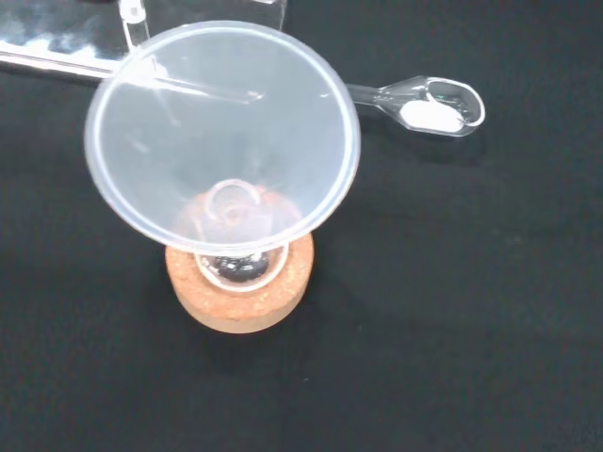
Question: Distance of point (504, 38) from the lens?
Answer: 42.8 cm

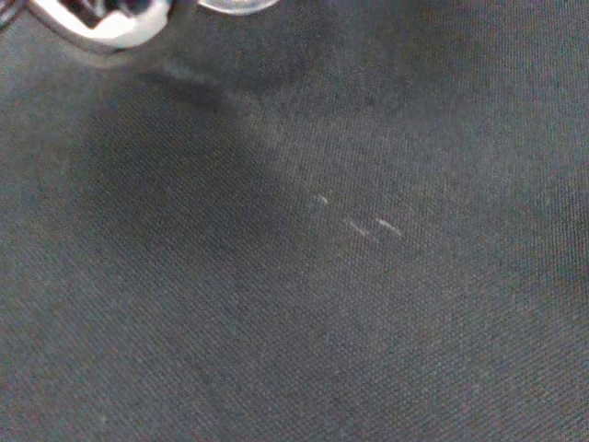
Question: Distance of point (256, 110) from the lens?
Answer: 12.7 cm

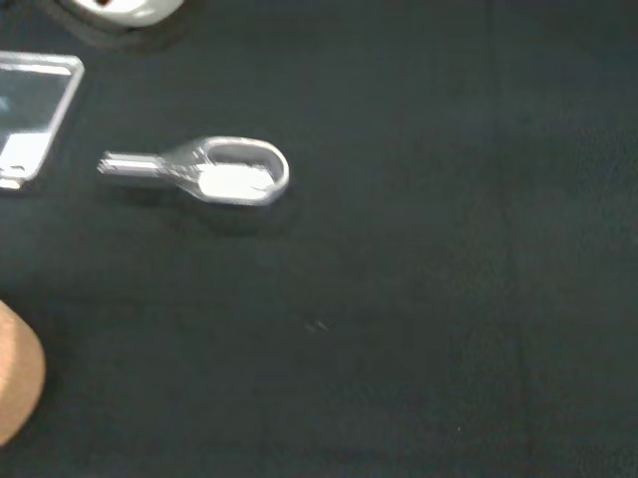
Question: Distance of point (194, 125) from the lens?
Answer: 37.4 cm

